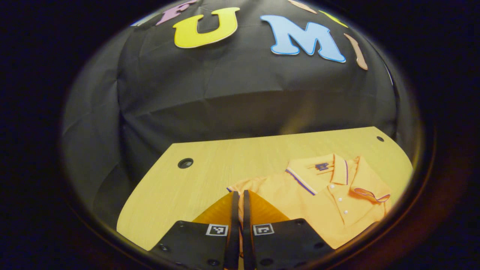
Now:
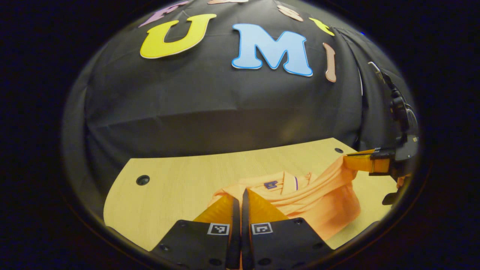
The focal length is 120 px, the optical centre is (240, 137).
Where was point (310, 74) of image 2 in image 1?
[344, 60]
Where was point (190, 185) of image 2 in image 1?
[239, 166]
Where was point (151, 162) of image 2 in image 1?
[196, 145]
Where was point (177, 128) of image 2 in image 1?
[224, 112]
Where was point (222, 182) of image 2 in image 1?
[272, 164]
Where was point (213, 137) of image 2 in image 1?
[261, 121]
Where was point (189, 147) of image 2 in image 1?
[236, 131]
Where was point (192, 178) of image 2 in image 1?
[241, 159]
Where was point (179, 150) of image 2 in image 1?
[225, 134]
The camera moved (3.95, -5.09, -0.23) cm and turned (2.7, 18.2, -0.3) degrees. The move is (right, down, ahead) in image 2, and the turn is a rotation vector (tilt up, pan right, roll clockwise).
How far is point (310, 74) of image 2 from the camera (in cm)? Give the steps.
In image 1: (344, 60)
Lens distortion: too large to triangulate
Depth by eye ≈ 42.7 cm
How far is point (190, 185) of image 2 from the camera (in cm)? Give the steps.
In image 1: (239, 166)
Lens distortion: too large to triangulate
Depth by eye ≈ 28.2 cm
